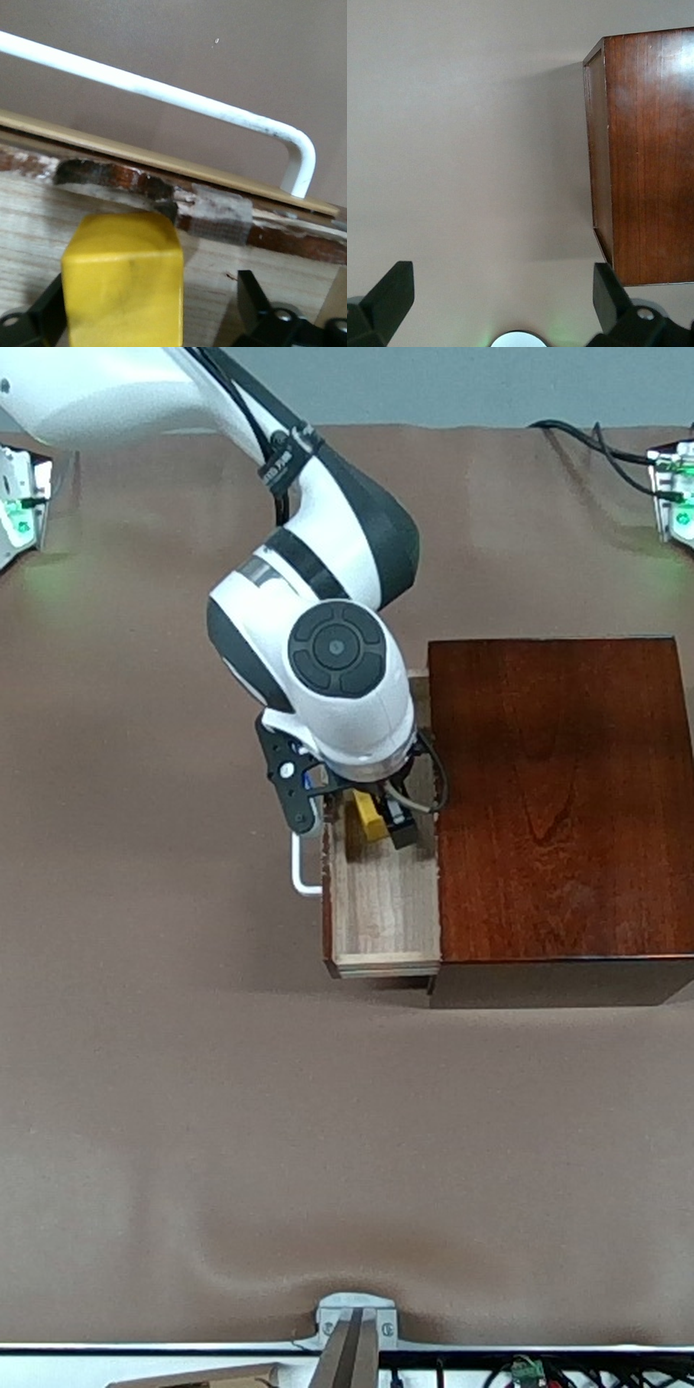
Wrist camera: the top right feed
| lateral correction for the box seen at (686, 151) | Right |
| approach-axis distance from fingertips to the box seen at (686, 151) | 24 centimeters |
